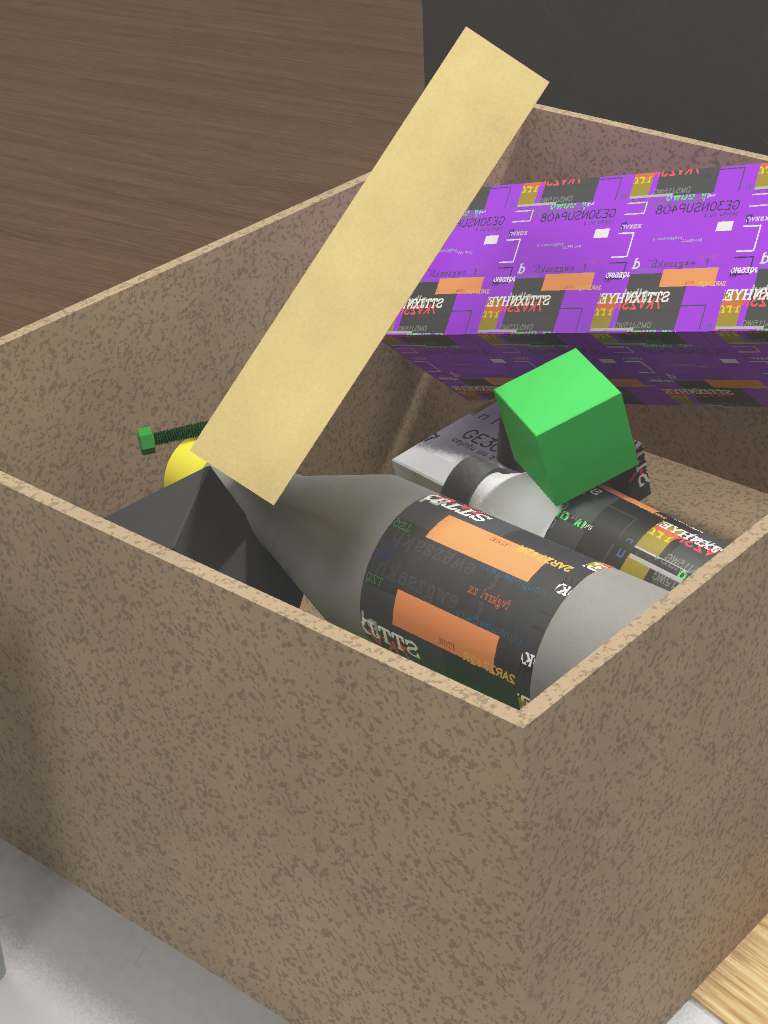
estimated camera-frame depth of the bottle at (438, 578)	25 inches
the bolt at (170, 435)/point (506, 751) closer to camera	point (506, 751)
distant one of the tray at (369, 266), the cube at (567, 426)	the cube
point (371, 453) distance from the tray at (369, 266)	12 inches
